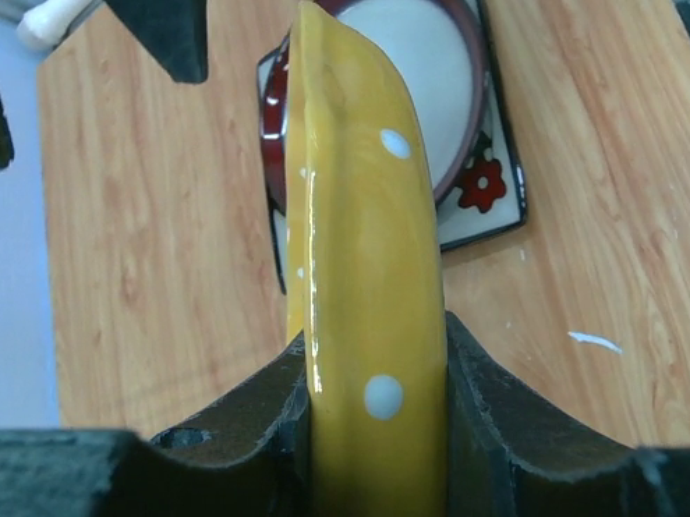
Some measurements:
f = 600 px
What is the distance between the camera and the surface at [418, 321] in inches?
3.8 inches
Camera-to-surface at [442, 339] range in inches?
3.9 inches
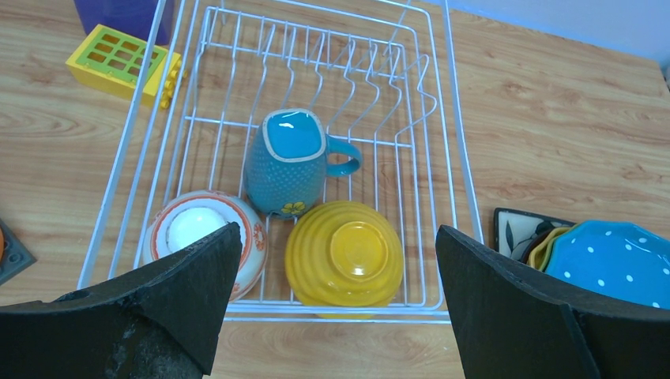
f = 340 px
What is the distance between the camera and the surface at [111, 327] in inches?
2.5 inches
Camera-to-surface at [389, 227] range in inches?
14.1 inches
